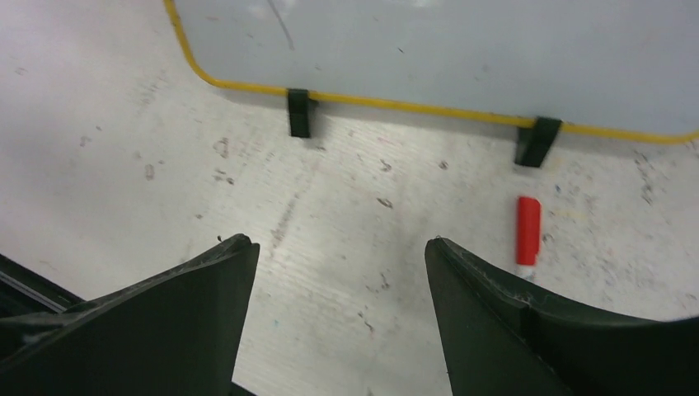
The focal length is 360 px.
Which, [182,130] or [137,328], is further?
[182,130]

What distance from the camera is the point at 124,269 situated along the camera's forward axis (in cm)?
26.3

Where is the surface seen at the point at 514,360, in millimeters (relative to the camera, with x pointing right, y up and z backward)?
(33, -33, -71)

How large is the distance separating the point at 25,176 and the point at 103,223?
0.261ft

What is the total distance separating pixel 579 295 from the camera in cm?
21.7

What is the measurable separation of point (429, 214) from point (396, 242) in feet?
0.091

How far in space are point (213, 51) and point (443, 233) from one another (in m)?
0.182

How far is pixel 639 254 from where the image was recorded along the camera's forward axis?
214 millimetres

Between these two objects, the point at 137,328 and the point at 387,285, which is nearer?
the point at 137,328

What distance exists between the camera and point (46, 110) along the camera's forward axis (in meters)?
0.277

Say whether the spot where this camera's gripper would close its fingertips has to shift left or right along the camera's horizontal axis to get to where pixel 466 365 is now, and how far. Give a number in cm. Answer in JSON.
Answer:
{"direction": "right", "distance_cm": 3.6}

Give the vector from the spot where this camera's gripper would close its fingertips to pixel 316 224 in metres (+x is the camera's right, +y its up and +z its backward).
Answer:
(-0.017, 0.000, -0.093)

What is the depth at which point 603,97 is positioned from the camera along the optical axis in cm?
18.1

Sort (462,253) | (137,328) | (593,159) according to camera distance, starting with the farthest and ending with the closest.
(593,159) > (462,253) > (137,328)

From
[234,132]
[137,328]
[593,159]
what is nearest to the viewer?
[137,328]

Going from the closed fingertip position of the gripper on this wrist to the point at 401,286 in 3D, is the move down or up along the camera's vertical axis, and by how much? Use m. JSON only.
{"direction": "down", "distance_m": 0.040}

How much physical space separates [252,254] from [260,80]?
126mm

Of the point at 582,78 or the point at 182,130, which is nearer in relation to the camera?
the point at 582,78

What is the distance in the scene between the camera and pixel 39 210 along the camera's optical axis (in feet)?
0.903

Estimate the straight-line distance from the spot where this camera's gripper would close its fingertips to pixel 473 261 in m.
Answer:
0.059

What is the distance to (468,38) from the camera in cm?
17.4

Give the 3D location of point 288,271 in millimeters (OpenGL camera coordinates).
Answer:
(-40, -51, -244)

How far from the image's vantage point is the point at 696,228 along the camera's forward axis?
210 millimetres

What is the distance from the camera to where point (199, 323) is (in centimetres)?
9.0

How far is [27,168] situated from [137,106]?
10.5 cm

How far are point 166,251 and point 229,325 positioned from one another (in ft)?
0.566

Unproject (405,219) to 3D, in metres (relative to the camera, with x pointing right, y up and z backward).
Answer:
(0.038, -0.015, -0.234)
